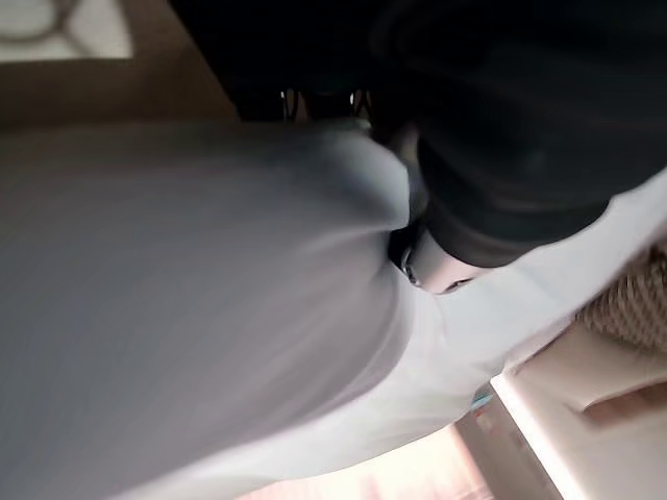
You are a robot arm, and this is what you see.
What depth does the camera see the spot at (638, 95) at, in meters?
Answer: The camera is 0.077 meters from the spot at (638, 95).
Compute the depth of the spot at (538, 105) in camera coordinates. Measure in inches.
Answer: It's roughly 3.4 inches from the lens.
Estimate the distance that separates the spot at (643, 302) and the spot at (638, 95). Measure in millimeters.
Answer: Roughly 1004 millimeters in a straight line.
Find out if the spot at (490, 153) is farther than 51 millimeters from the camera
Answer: yes
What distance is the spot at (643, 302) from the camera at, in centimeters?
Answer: Looks like 80.6 centimeters.
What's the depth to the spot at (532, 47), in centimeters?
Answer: 7.9 centimeters.
